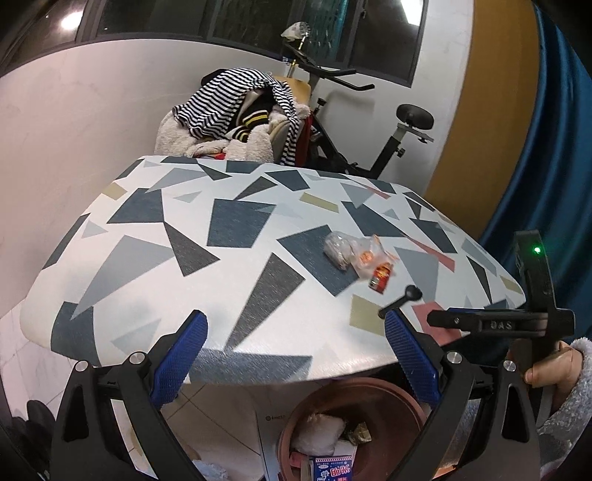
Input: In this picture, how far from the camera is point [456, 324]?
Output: Approx. 7.0 inches.
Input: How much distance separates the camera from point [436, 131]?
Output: Approx. 41.0 inches.
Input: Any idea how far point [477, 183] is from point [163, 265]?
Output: Approx. 37.4 inches.
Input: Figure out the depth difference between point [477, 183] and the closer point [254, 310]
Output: Approx. 14.9 inches.
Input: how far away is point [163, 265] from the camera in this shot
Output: Approx. 10.0 inches.
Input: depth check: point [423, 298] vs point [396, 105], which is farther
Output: Point [396, 105].
